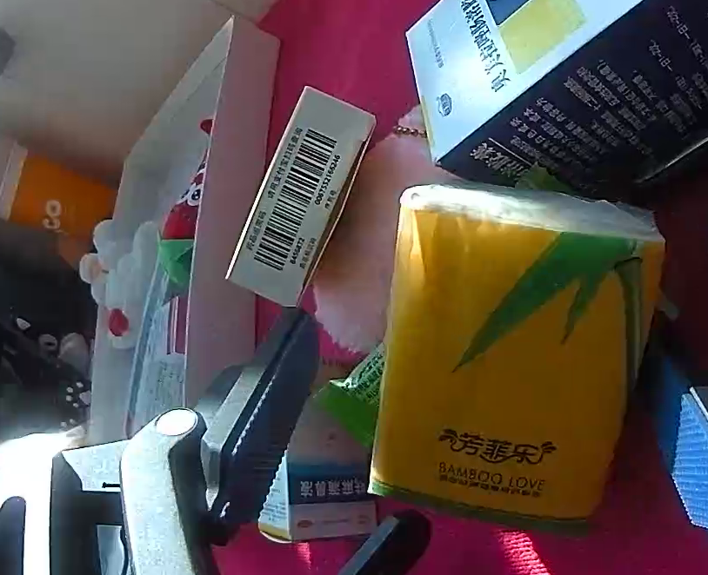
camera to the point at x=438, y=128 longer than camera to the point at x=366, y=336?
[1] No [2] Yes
[1] No
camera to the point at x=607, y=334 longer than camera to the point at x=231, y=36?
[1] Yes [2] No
[2] No
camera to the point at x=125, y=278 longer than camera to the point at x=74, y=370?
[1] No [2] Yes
[1] No
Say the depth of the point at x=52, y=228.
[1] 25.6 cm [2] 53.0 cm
[2] 53.0 cm
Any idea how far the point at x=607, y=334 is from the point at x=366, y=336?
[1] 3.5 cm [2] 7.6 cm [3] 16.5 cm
[2] 7.6 cm
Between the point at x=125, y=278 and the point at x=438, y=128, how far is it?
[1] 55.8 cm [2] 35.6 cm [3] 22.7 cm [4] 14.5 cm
[2] 35.6 cm
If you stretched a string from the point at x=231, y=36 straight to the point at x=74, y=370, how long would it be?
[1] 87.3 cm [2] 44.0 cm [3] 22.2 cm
[2] 44.0 cm
